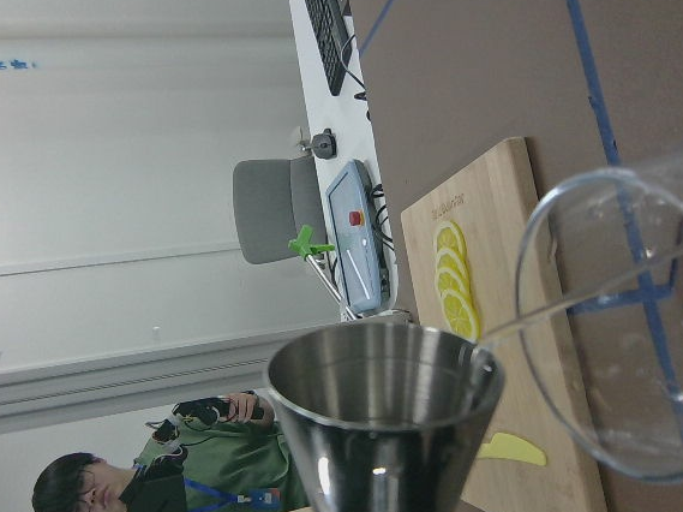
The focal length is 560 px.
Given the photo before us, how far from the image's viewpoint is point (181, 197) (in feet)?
8.634

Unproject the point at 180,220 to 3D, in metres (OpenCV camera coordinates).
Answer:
(-0.754, -0.166, 2.609)

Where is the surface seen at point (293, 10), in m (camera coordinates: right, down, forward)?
(-0.134, -0.685, 1.553)

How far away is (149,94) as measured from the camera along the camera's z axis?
268.1 cm

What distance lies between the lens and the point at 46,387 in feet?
1.954

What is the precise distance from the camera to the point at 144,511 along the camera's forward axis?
1.146 metres

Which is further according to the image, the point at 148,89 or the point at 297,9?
the point at 148,89

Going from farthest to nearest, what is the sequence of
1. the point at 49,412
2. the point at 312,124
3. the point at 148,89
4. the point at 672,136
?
the point at 148,89 → the point at 312,124 → the point at 49,412 → the point at 672,136

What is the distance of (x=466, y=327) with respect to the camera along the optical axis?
0.537 m

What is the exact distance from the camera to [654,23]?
1.059 feet

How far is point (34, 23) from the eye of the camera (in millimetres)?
2263

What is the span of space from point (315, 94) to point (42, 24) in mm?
1550

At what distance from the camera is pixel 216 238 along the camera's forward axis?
103.76 inches

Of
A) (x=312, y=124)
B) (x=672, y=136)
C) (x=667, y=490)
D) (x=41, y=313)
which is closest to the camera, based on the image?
(x=672, y=136)

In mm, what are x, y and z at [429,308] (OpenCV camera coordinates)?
(98, 58, 625)

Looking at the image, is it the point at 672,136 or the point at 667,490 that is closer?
the point at 672,136

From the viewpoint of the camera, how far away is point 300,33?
1.488m

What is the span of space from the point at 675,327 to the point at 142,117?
268.1 centimetres

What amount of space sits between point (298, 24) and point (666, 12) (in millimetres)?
1328

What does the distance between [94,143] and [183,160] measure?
40.3 cm

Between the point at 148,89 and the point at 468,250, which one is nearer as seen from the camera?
the point at 468,250

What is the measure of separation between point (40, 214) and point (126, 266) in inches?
17.15

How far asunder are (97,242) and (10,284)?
1.288ft
